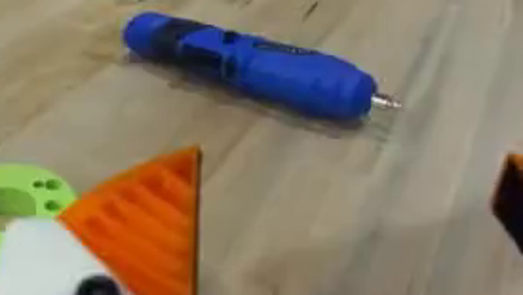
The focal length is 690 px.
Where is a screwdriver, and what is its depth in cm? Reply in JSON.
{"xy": [305, 78], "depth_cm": 50.4}
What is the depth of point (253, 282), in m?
0.381
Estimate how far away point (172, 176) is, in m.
0.163
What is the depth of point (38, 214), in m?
0.384
